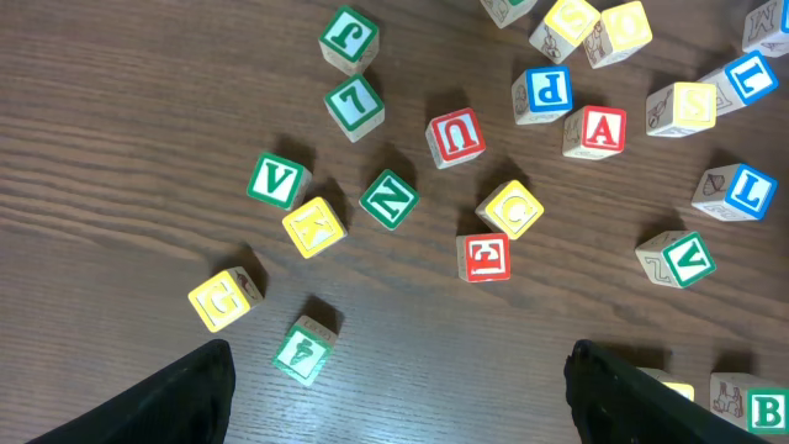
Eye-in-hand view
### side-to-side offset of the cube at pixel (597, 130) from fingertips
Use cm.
right: 13.5 cm

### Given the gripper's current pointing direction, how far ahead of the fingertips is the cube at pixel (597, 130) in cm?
19.8 cm

